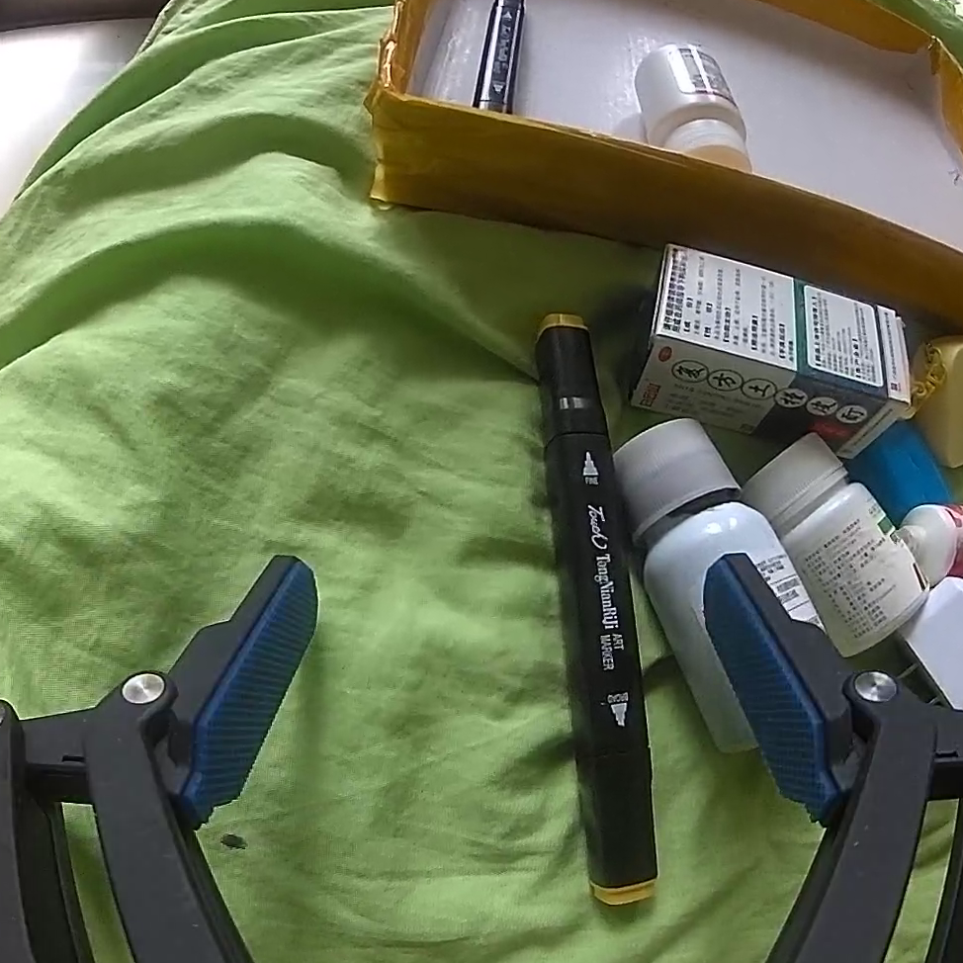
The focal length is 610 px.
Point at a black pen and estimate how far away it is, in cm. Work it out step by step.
Pixel: (579, 468)
Edges: (562, 611), (632, 604)
Apparent size = √((632 - 562)² + (611 - 604)²) = 70 px
Physical size ≈ 1.5 cm
Depth = focal length · physical size / apparent size = 610 · 1.5 / 70 = 13.1 cm
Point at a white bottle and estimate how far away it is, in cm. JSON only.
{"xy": [865, 583], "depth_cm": 13.0}
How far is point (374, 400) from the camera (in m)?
0.15
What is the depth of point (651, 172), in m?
0.16
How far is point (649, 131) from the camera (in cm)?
19.5
